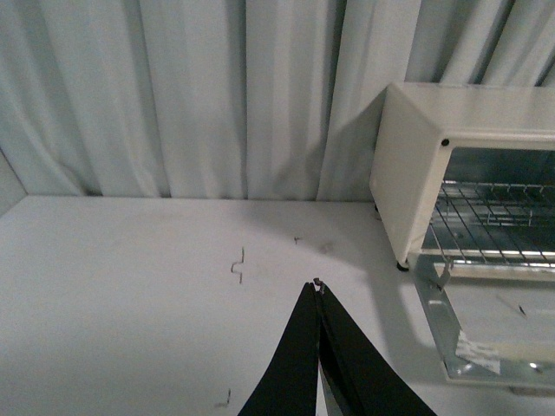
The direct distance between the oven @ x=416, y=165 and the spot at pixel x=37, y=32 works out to 19.9 inches.
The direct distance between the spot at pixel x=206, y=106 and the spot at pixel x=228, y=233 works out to 7.4 inches.
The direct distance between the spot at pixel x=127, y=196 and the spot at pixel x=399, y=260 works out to 17.6 inches.
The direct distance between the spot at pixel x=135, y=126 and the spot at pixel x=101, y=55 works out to 4.1 inches.
